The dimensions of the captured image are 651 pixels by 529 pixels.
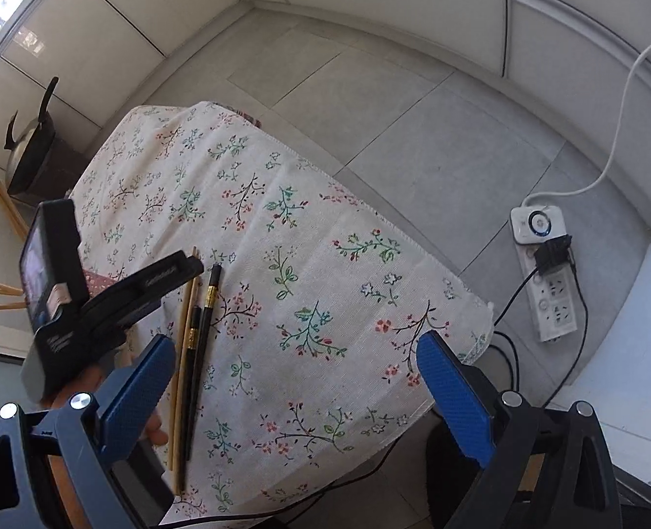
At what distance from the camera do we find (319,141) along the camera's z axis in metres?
0.609

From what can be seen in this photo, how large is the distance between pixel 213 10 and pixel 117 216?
1099 millimetres

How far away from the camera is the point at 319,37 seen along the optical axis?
723mm

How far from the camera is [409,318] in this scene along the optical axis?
0.204m

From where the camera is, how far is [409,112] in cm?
55.5

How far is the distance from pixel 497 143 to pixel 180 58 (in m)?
1.217

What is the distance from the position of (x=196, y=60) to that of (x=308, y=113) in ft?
2.458

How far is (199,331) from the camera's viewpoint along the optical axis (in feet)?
0.857

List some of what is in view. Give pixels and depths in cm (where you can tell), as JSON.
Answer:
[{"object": "wok", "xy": [28, 145]}, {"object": "white power strip", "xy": [546, 272], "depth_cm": 35.7}, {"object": "chopsticks", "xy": [192, 346], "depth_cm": 25.4}]

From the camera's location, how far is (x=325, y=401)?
0.207 meters

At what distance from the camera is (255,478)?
20.1 cm

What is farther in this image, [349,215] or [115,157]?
[115,157]

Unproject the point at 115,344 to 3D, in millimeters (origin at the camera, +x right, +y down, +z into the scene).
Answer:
(-119, 48, 138)

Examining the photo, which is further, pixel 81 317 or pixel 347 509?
pixel 347 509

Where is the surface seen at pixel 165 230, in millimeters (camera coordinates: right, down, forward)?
(-182, -38, 308)

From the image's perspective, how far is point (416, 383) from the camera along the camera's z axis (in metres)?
0.191

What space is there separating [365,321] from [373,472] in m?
0.362

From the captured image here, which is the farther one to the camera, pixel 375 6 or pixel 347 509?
pixel 375 6
